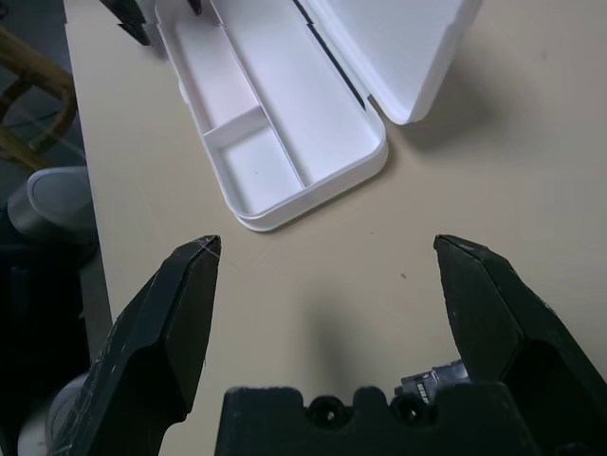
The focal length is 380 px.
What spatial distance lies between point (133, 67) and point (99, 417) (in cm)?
26.0

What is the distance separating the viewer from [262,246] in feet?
0.609

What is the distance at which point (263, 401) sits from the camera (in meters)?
0.060

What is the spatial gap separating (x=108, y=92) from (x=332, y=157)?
177 mm

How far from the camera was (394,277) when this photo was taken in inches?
6.39

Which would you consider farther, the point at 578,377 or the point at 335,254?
the point at 335,254

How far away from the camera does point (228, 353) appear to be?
0.170m

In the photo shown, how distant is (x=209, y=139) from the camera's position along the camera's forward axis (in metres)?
0.210

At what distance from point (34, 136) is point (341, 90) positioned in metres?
1.565

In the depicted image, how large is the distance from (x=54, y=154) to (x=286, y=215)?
4.567 ft

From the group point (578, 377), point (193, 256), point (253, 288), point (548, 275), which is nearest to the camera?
point (578, 377)

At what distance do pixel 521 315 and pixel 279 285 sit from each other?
0.112m

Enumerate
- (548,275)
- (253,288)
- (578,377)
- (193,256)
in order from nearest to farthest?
(578,377) → (193,256) → (548,275) → (253,288)

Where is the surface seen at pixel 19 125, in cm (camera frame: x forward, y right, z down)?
(142.1, -106.2, -38.8)

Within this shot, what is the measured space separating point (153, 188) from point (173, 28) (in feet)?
0.416

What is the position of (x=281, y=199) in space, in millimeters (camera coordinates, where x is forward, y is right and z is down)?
(189, -8, -14)

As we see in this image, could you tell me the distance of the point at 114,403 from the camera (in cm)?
6.5

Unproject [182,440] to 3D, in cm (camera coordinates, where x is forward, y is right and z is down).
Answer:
(16.1, -5.0, 9.2)

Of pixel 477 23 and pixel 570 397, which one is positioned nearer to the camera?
pixel 570 397

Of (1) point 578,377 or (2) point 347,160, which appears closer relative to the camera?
(1) point 578,377

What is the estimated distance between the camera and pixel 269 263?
7.12 inches

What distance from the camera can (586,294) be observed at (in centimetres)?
14.0

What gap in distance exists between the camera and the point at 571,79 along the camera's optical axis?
17.2cm
